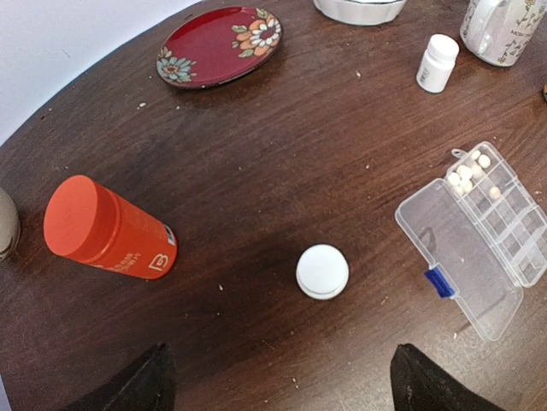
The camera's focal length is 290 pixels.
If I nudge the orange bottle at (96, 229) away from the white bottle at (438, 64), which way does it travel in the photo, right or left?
Left
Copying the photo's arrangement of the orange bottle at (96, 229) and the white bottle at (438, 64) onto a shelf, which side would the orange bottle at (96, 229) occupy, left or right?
Left
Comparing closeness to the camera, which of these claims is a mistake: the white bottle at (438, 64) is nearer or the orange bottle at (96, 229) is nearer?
The white bottle is nearer
